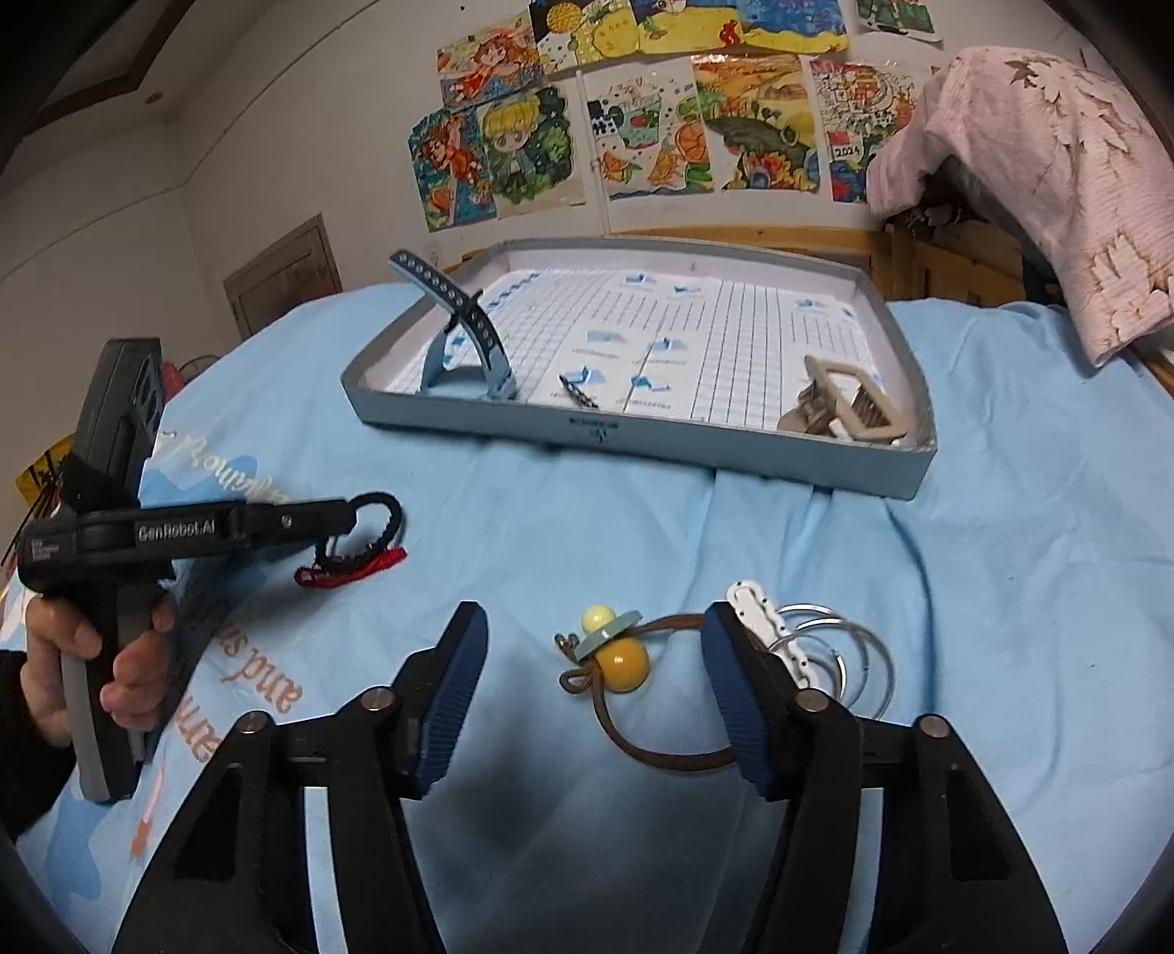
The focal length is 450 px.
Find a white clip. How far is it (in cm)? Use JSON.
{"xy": [756, 610], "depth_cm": 13.8}
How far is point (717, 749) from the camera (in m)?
0.107
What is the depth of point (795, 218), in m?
0.808
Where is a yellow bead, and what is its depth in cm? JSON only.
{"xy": [621, 657], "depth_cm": 13.0}
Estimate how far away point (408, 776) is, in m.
0.060
